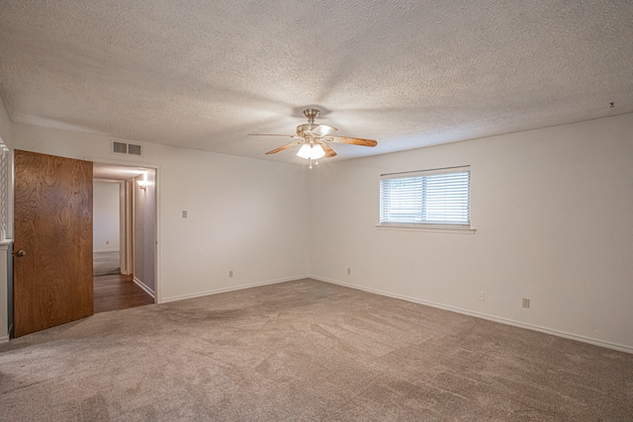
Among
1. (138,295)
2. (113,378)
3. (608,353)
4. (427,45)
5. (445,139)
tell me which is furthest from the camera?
(138,295)

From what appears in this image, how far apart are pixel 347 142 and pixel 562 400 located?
2.64m

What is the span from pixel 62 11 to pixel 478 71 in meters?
2.53

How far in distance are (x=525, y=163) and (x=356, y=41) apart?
2901 mm

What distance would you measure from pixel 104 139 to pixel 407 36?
4059mm

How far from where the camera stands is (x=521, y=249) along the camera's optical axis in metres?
3.79

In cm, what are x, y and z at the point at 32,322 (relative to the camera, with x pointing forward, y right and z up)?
(350, -308, -121)

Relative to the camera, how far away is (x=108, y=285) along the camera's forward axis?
5973mm

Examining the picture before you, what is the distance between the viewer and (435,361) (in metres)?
2.87

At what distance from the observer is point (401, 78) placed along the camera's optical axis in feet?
7.96

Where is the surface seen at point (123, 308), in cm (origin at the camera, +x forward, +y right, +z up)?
(444, -265, -134)

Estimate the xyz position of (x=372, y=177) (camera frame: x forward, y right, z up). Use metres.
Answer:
(5.40, 0.93, 0.56)

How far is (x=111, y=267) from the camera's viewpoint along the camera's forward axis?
308 inches

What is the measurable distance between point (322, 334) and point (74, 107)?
3344 millimetres

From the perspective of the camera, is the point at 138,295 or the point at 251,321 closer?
the point at 251,321

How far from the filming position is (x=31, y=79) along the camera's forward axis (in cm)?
246

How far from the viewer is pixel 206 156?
517cm

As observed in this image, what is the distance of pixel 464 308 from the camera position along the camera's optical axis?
4.27m

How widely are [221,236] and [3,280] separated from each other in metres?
2.67

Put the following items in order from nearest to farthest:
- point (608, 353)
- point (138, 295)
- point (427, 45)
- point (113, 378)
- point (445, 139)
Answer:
point (427, 45) → point (113, 378) → point (608, 353) → point (445, 139) → point (138, 295)

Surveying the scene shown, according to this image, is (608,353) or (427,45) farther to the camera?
(608,353)

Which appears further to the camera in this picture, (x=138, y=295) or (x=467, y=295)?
(x=138, y=295)

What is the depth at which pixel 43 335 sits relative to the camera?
3422 mm
